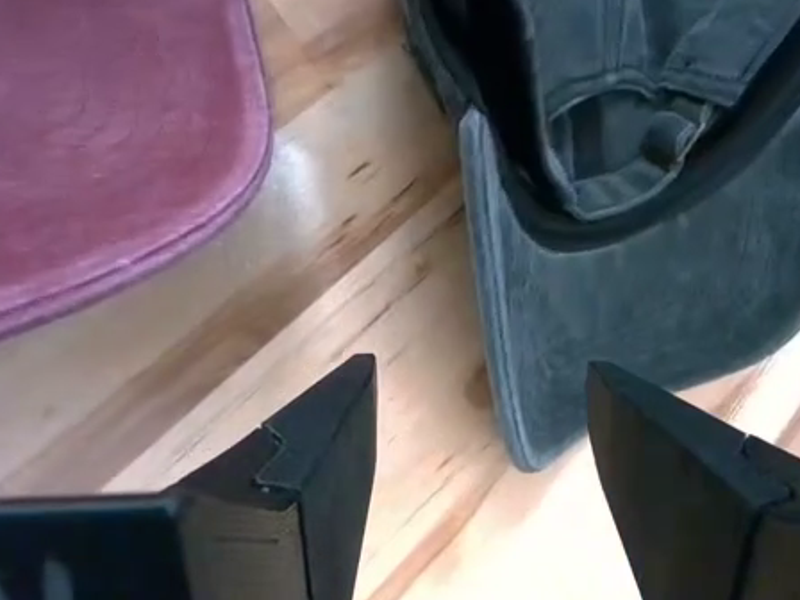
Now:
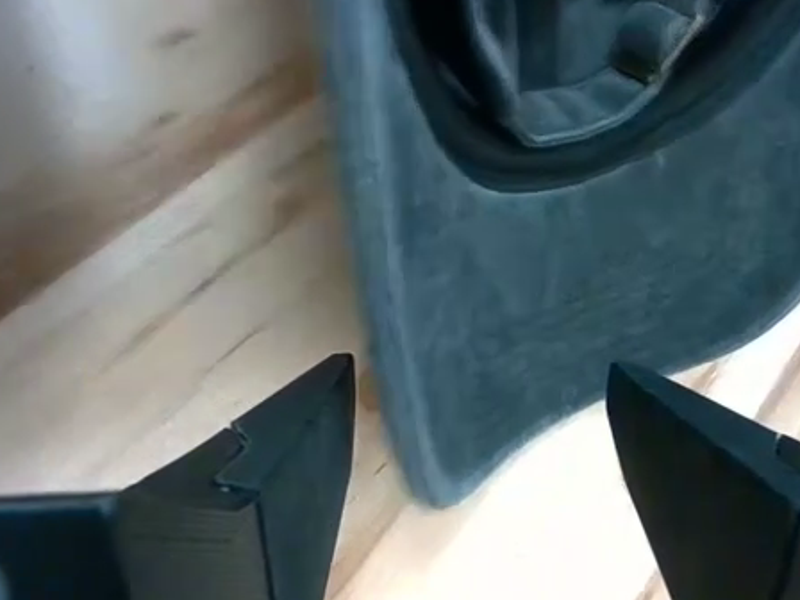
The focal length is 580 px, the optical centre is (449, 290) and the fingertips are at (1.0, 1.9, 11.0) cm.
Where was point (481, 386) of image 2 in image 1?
[554, 388]
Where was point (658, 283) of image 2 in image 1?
[686, 312]
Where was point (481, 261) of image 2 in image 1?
[552, 302]
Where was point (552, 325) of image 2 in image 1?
[604, 345]
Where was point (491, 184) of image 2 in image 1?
[557, 247]
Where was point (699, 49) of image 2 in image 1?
[705, 143]
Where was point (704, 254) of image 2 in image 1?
[722, 289]
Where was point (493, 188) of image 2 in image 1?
[559, 250]
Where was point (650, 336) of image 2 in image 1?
[683, 352]
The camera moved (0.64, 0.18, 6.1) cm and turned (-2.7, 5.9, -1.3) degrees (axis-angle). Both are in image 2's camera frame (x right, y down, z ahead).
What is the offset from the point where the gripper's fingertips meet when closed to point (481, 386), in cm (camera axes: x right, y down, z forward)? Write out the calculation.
In image 1: (554, 388)
Lens distortion: small
With the camera's turn undone = (554, 388) rotated by (2.7, -5.9, 1.3) degrees = (491, 361)
Parallax in y = 361 - 386 = -25 px
Pixels from centre = 361 - 290 = 71 px
Depth = (focal length * move down - pixels from centre * move ahead) / parallax = (580 * 0.18 - 71 * 6.1) / (-25) = (104.4 - 433.1) / (-25) = -328.7 / (-25) = 13.1 cm
Right of the camera = (x - centre x) * depth / focal length = (481 - 449) * 13.1 / 580 = 0.7 cm
Down from the camera = (y - centre y) * depth / focal length = (386 - 290) * 13.1 / 580 = 2.2 cm
Offset = (right, down, depth) - fingertips = (0.7, 2.2, 13.1) - (1.0, 1.9, 11.0) = (-0.3, 0.3, 2.1) cm
Is that point where the fingertips would close? no
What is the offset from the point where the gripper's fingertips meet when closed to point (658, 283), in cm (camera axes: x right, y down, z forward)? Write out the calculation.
In image 1: (686, 312)
Lens distortion: small
With the camera's turn undone = (686, 312) rotated by (2.7, -5.9, 1.3) degrees = (618, 289)
Parallax in x = 618 - 658 = -40 px
Pixels from centre = 618 - 449 = 169 px
Depth = (focal length * move right - pixels from centre * move ahead) / parallax = (580 * 0.64 - 169 * 6.1) / (-40) = (371.2 - 1030.9) / (-40) = -659.7 / (-40) = 16.5 cm
Right of the camera = (x - centre x) * depth / focal length = (658 - 449) * 16.5 / 580 = 5.9 cm
Down from the camera = (y - centre y) * depth / focal length = (283 - 290) * 16.5 / 580 = -0.2 cm
Offset = (right, down, depth) - fingertips = (5.9, -0.2, 16.5) - (1.0, 1.9, 11.0) = (4.9, -2.1, 5.5) cm
Is that point where the fingertips would close? no
